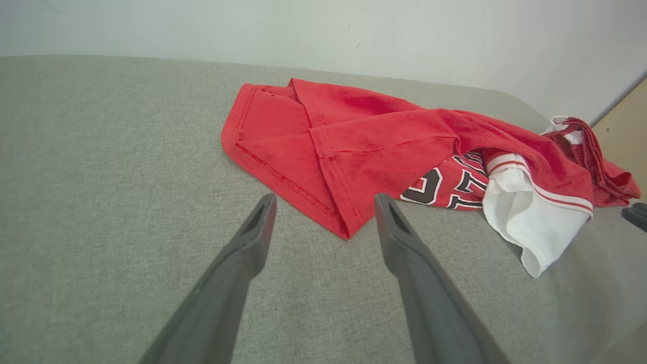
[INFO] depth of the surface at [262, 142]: 21.7 centimetres
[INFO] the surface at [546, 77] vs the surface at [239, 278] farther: the surface at [546, 77]
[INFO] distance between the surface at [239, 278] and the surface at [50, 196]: 20.0 centimetres
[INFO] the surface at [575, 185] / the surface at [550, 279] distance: 11.4 centimetres
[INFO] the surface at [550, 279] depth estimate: 23.7 centimetres
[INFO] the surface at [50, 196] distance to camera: 17.1 centimetres
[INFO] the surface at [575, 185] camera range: 26.6 centimetres
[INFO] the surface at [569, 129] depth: 33.9 centimetres
